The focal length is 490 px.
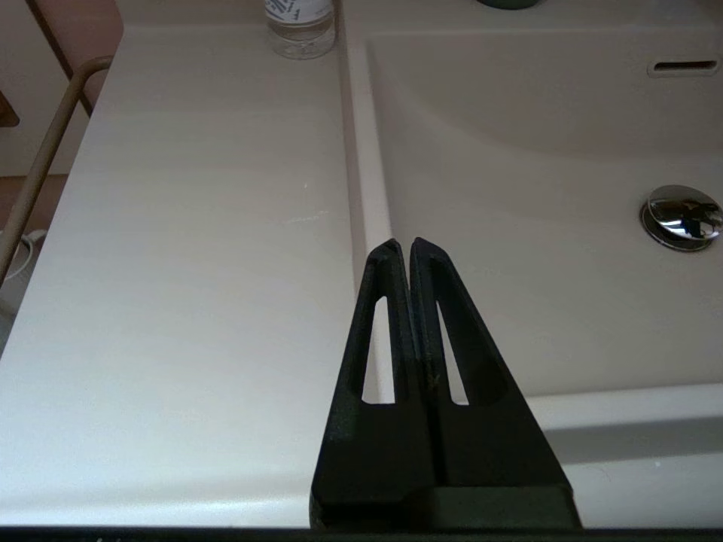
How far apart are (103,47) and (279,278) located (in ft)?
2.112

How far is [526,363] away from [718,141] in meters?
0.328

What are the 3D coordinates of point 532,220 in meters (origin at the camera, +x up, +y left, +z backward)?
(0.047, -0.157, -0.447)

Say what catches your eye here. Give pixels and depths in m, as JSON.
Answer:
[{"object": "sink basin", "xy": [556, 301], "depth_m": 0.396}, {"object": "chrome drain plug", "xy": [683, 217], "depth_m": 0.432}]

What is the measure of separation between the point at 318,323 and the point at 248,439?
0.314ft

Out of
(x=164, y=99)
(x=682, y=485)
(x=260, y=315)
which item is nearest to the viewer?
(x=682, y=485)

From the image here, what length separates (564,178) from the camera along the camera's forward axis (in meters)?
0.476

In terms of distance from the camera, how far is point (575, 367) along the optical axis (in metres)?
0.361

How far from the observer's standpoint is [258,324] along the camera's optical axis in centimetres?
36.2

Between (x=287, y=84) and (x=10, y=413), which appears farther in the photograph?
(x=287, y=84)

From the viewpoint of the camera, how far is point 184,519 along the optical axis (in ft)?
0.915

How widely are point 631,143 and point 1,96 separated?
101.5 centimetres

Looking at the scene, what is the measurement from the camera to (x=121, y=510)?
285 mm

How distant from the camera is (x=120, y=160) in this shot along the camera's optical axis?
0.472 m

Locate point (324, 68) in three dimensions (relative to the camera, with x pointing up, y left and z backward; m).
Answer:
(0.231, 0.042, -0.556)

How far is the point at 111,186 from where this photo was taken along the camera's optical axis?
0.452m

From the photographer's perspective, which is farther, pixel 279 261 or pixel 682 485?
pixel 279 261

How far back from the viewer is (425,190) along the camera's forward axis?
460 mm
